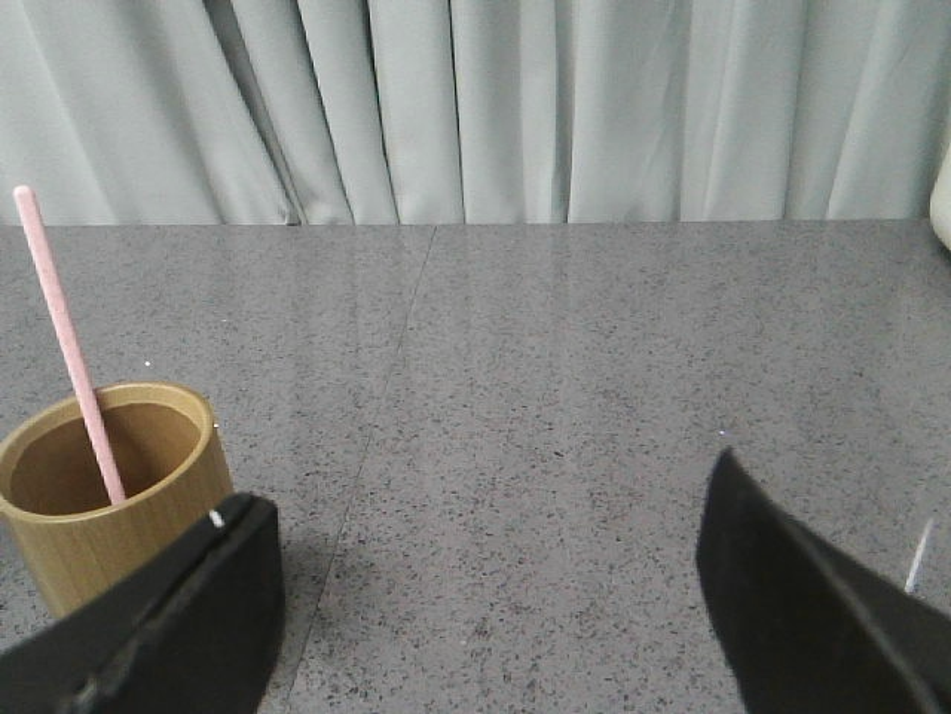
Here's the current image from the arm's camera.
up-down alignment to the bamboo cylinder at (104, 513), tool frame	3 inches down
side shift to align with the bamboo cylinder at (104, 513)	5 inches to the left
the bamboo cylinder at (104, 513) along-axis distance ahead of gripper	5 inches
